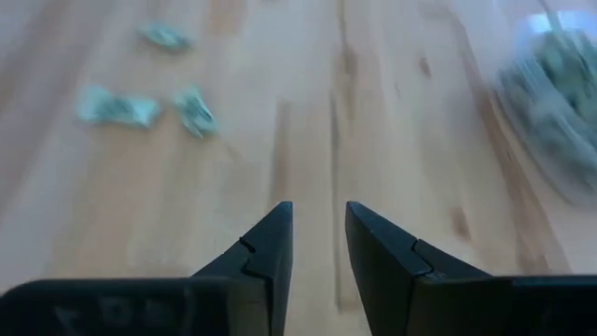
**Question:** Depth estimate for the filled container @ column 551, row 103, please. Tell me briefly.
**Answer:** About 20.6cm from the camera.

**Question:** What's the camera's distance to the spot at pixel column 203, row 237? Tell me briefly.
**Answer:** Somewhere near 19.4cm.

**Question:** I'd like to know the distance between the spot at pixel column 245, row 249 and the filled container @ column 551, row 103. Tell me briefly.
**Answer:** Roughly 24.0cm in a straight line.

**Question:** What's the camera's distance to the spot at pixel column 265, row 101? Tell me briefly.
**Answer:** Estimated at 24.8cm.

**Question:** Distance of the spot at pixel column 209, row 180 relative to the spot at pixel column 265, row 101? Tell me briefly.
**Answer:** Estimated: 8.1cm.

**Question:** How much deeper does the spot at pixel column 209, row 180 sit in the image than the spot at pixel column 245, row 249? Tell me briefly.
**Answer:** Estimated 14.4cm.

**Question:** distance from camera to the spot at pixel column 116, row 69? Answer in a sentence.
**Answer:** That's 26.7cm.

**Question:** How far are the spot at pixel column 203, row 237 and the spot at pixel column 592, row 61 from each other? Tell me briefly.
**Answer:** Close to 28.7cm.

